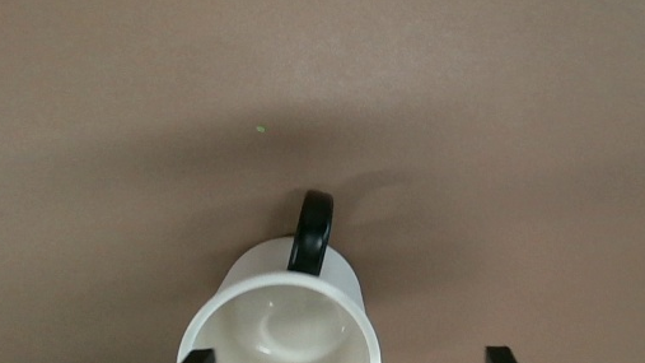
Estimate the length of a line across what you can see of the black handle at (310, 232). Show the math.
Actual size ≈ 1.7 cm
Opposite edges: (297, 229), (328, 236)
Apparent size = √((328 − 297)² + (236 − 229)²) = 32 px
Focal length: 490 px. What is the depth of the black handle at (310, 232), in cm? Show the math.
Depth = focal length × actual size / apparent size = 490 × 1.7 / 32 = 26.0 cm
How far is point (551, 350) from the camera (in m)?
0.344
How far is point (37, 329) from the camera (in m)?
0.305
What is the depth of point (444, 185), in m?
0.318
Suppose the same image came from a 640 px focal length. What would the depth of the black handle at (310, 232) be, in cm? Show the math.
Depth = focal length × actual size / apparent size = 640 × 1.7 / 32 = 34.0 cm
